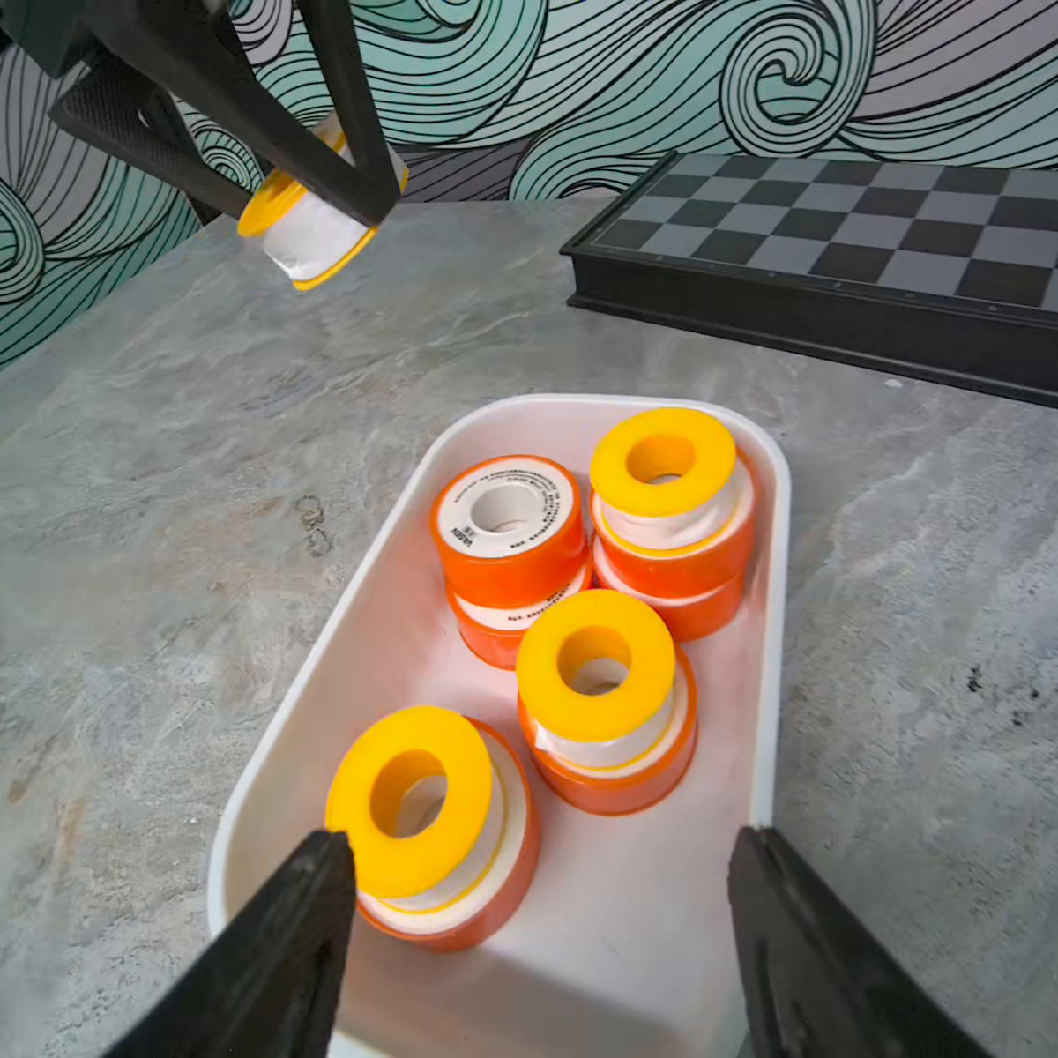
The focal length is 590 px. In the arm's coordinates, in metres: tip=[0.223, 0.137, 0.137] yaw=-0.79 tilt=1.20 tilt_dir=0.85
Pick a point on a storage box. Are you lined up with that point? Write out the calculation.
Storage box: at (632, 880)
Spot straight below the gripper: (609, 979)
Offset right in the picture ≈ 0.010 m
Offset up in the picture ≈ 0.026 m
Picture right, in the arm's axes = (cos(yaw), sin(yaw)) = (cos(-0.79), sin(-0.79)) = (0.704, -0.710)
Picture up, in the arm's axes = (-sin(yaw), cos(yaw)) = (0.710, 0.704)
Move = offset right × picture right + offset up × picture up = 0.010 × (0.704, -0.710) + 0.026 × (0.710, 0.704) = (0.025, 0.011) m
New position = tip + move = (0.223, 0.137) + (0.025, 0.011) = (0.248, 0.148) m
Length of the move = √(0.025² + 0.011²) = 0.027 m
Lined up (within 0.02 m)? 0.027 ≥ 0.02, so no
